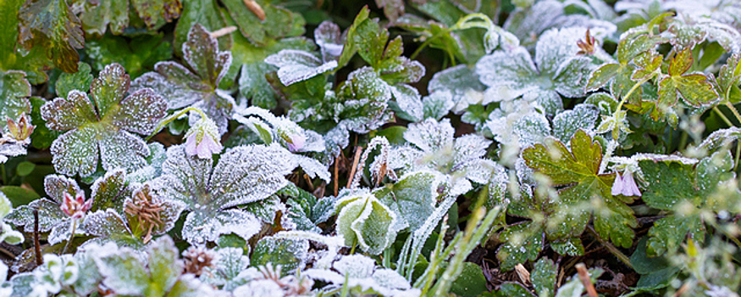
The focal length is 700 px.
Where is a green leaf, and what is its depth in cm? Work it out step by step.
Pixel: (102, 125)
Endpoints: (52, 152), (158, 96)
Apparent size = √((158 - 52)² + (152 - 96)²) = 120 px
True size ≈ 5.7 cm
Depth = focal length × true size / apparent size = 700 × 5.7 / 120 = 33.2 cm
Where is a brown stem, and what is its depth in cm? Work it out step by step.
Pixel: (36, 238)
Endpoints: (35, 209), (39, 265)
Apparent size = √((39 - 35)² + (265 - 209)²) = 56 px
True size ≈ 2.3 cm
Depth = focal length × true size / apparent size = 700 × 2.3 / 56 = 28.7 cm
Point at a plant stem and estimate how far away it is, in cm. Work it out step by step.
Pixel: (172, 119)
Endpoints: (145, 139), (200, 109)
Apparent size = √((200 - 145)² + (139 - 109)²) = 63 px
True size ≈ 2.9 cm
Depth = focal length × true size / apparent size = 700 × 2.9 / 63 = 32.2 cm
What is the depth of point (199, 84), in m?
0.374
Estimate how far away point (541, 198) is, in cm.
32.2
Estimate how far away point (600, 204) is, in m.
0.314
